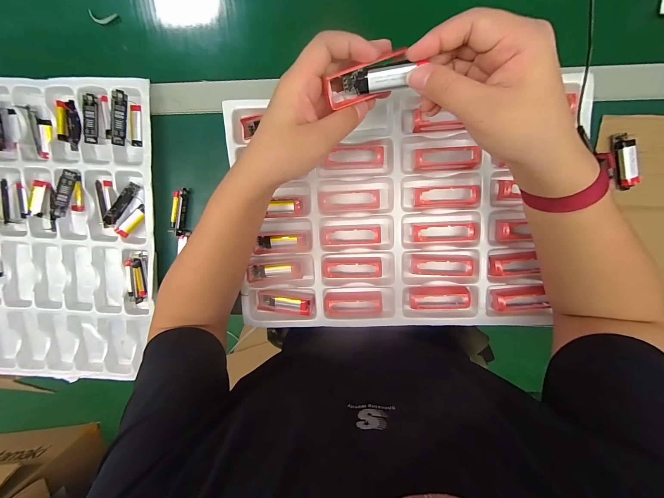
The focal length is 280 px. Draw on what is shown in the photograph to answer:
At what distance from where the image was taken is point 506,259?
370 mm

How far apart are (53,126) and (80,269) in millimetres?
217

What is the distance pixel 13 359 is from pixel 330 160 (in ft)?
2.073

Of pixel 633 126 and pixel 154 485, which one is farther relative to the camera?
pixel 633 126

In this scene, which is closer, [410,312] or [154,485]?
[154,485]

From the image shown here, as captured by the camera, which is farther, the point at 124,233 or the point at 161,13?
the point at 161,13

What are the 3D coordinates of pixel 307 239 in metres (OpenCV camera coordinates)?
(-0.034, -0.013, 0.392)

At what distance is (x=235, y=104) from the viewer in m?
0.377

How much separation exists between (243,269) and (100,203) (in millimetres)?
259

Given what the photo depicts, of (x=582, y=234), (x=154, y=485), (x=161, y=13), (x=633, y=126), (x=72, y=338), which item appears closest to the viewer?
(x=154, y=485)

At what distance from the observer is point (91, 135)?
0.402 meters

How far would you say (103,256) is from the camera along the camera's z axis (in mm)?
441

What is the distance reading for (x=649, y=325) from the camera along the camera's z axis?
28.5 cm

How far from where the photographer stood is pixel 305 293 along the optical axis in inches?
16.02

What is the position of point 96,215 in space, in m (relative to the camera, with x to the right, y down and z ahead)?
(-0.357, -0.051, 0.427)

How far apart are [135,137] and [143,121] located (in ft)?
0.111

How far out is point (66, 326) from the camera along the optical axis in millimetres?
457

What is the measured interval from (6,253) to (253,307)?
0.412m

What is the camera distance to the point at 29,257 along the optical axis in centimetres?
44.7

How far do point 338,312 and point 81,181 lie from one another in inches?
16.56

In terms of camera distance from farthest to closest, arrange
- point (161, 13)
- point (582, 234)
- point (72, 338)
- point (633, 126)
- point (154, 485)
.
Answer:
point (161, 13)
point (72, 338)
point (633, 126)
point (582, 234)
point (154, 485)

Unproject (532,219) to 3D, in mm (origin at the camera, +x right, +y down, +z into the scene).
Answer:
(207, -31, 292)

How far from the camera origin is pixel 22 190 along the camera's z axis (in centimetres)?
42.9
